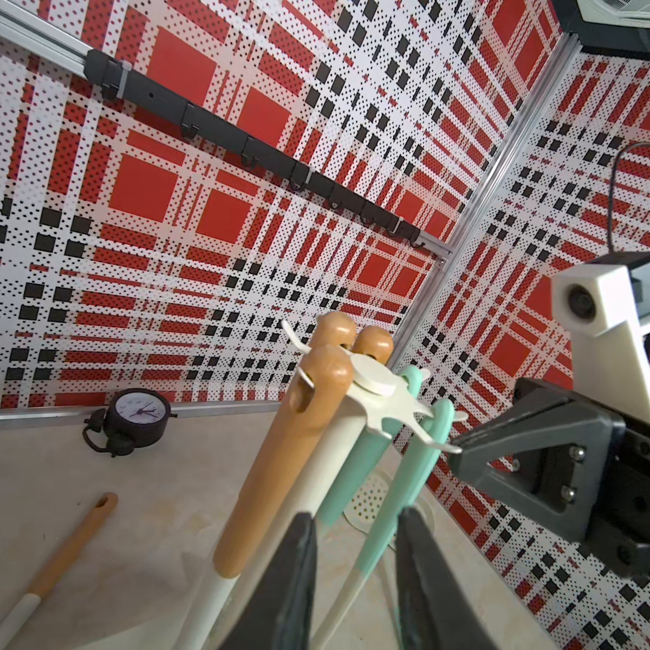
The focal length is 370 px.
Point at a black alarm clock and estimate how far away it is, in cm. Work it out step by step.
Position in the image: (133, 421)
Endpoints: (110, 401), (146, 446)
Size in the image = √((146 − 110)² + (446 − 401)²) = 58 px
Physical size ≈ 8.3 cm
Distance = focal length × physical size / size in the image = 370 × 8.3 / 58 = 52.9 cm
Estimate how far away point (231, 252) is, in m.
0.615
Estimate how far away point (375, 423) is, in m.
0.156
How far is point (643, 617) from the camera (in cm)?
62.5
